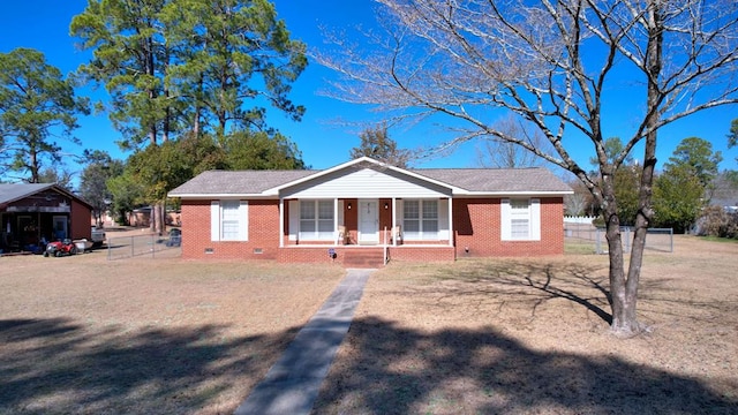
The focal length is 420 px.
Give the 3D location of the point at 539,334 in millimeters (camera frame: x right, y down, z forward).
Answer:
(2596, 1944, 6434)

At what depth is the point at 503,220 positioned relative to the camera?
17.3 metres

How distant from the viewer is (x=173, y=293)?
1029 centimetres

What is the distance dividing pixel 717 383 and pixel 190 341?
22.1ft

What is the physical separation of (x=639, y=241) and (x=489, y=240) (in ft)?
35.6

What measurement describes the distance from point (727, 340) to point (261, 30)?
3360 centimetres

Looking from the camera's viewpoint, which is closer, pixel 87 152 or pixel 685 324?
pixel 685 324

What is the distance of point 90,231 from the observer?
26.5 meters

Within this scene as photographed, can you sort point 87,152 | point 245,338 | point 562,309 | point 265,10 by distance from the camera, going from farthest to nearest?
point 87,152 > point 265,10 > point 562,309 > point 245,338

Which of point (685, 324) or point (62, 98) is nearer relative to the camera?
point (685, 324)

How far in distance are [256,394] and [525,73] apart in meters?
6.10

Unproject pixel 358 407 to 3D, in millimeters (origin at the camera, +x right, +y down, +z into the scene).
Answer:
(-108, 1965, 4141)

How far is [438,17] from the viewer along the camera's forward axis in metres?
6.90

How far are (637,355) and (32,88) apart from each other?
45452mm

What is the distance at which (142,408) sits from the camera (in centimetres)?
414

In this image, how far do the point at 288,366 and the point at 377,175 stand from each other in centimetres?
1150

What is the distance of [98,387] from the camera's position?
4656 millimetres

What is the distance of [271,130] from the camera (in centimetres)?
3544

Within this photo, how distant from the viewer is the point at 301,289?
1058cm

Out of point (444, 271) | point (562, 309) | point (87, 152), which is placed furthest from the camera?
point (87, 152)

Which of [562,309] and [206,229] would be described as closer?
[562,309]

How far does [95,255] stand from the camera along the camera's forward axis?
2036 centimetres

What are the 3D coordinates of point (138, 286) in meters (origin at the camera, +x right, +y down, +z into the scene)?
(-6.18, 2.12, 11.33)
